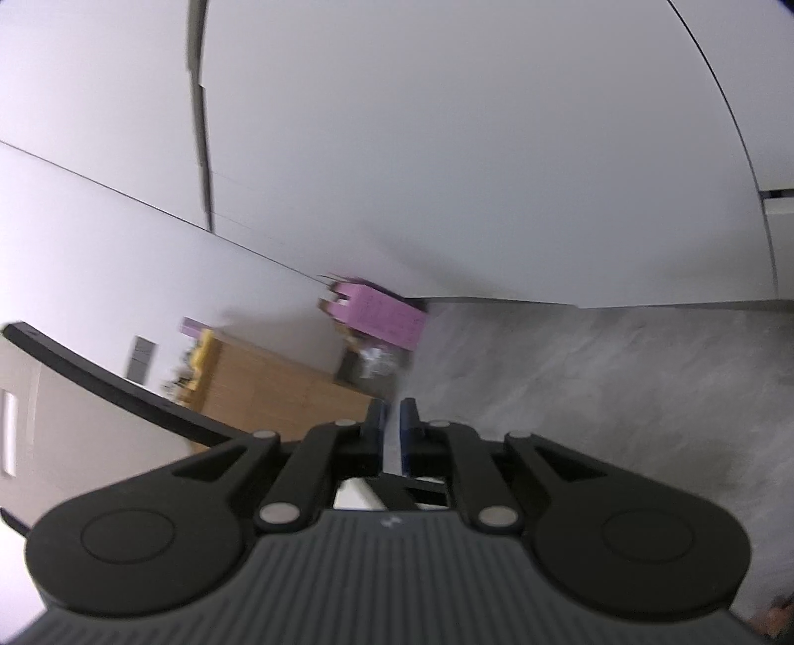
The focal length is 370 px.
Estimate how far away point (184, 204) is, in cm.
96.7
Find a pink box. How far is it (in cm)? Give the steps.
Location: (370, 312)
Edge pixels: (340, 297), (420, 335)
Size in pixels = √((420 − 340)² + (335 − 297)²) = 89 px
Real size ≈ 28.9 cm
Distance from the camera = focal length × real size ÷ size in pixels = 370 × 28.9 ÷ 89 = 120.1 cm
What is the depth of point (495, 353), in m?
0.883
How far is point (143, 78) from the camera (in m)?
0.338
